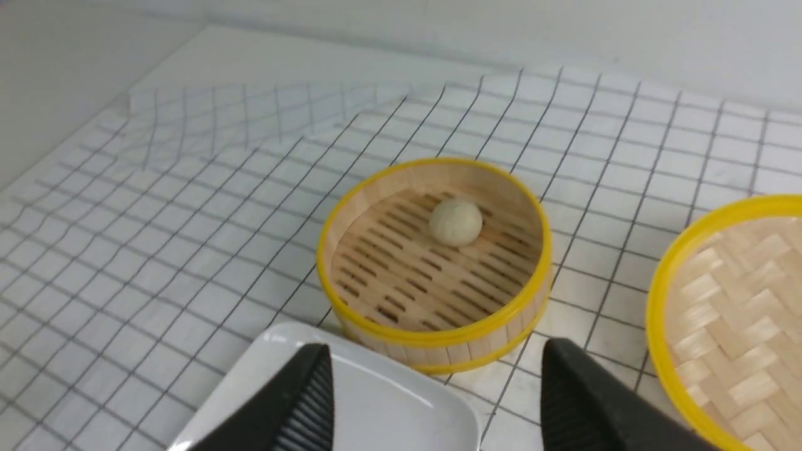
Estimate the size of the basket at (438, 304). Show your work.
Physical size ≈ 21.0 cm
Edge pixels: (317, 267), (550, 264)
Apparent size = sqrt((550 - 317)^2 + (267 - 264)^2) = 233 px
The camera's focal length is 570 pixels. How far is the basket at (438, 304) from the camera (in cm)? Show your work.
Depth = focal length * physical size / apparent size = 570 * 21.0 / 233 = 51.4 cm
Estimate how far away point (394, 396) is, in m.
0.491
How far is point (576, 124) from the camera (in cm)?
68.9
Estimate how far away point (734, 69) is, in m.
0.640
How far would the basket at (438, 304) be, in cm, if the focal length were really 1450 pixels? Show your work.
Depth = focal length * physical size / apparent size = 1450 * 21.0 / 233 = 130.7 cm
